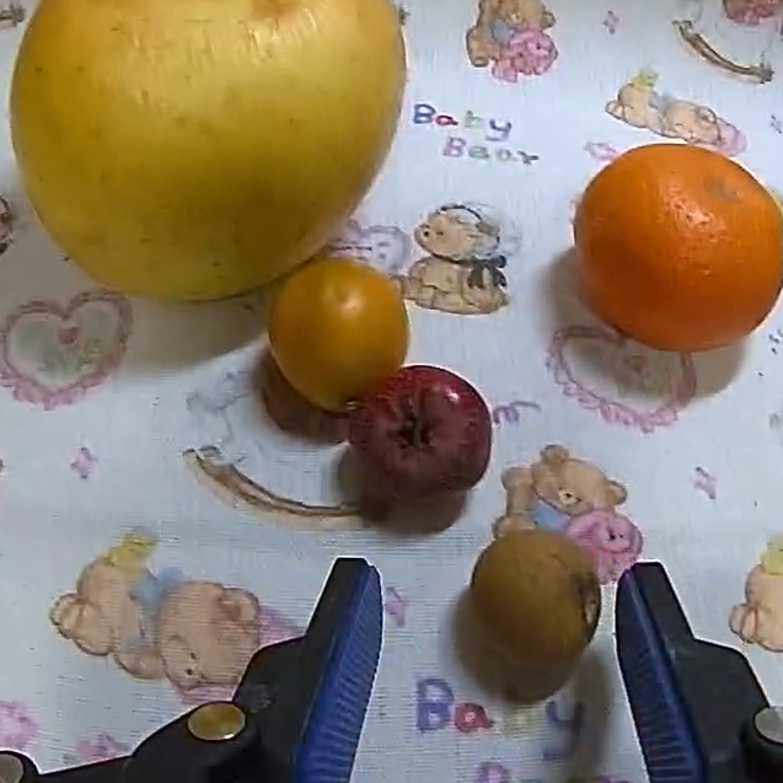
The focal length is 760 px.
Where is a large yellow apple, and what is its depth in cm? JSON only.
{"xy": [197, 133], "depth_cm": 11.9}
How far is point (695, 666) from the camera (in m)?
0.09
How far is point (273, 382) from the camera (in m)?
0.16
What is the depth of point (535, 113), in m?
0.23
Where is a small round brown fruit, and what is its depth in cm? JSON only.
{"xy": [539, 599], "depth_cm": 12.1}
